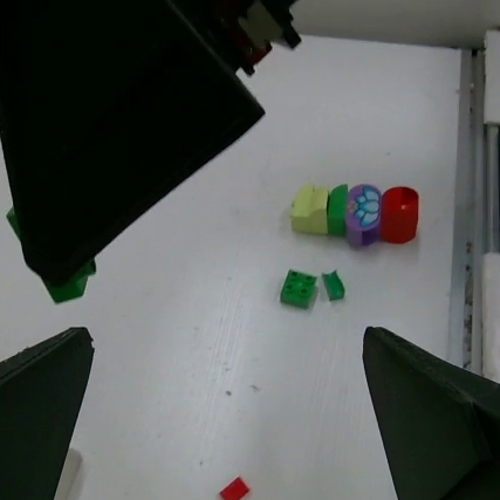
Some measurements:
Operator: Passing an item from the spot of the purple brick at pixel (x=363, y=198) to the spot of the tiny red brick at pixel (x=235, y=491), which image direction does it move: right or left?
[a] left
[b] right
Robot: [a] left
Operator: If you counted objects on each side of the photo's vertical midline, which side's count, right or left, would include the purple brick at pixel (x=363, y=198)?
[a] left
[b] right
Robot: [b] right
